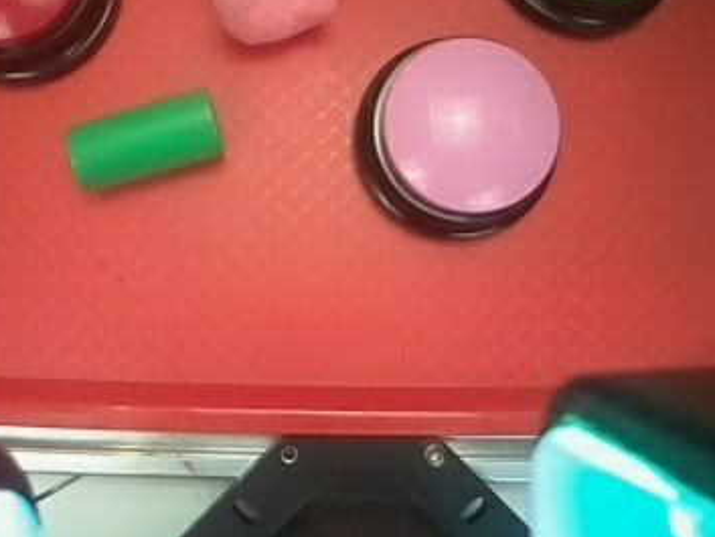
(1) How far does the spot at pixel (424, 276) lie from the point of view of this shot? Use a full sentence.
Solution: The picture puts the spot at pixel (424, 276) at a depth of 0.300 m.
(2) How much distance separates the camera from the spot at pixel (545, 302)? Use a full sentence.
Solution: The spot at pixel (545, 302) has a depth from the camera of 0.305 m.
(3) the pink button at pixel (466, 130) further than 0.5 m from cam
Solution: no
